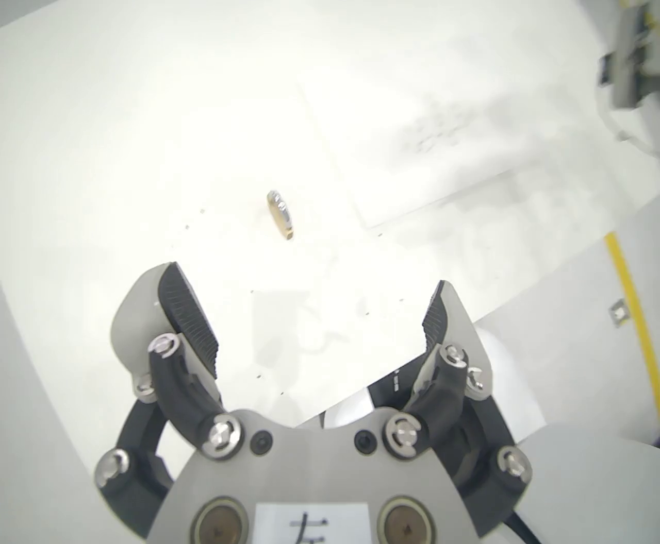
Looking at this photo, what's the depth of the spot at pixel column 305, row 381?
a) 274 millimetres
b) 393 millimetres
a) 274 millimetres
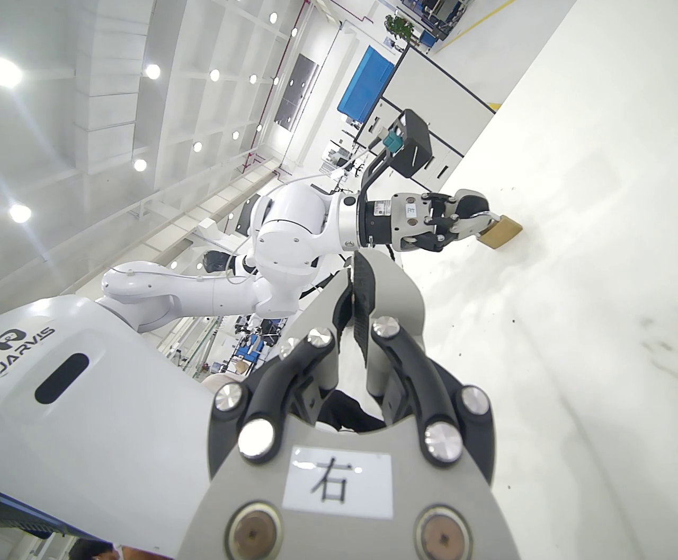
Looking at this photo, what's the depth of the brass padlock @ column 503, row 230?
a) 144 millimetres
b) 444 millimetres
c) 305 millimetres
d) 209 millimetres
c) 305 millimetres
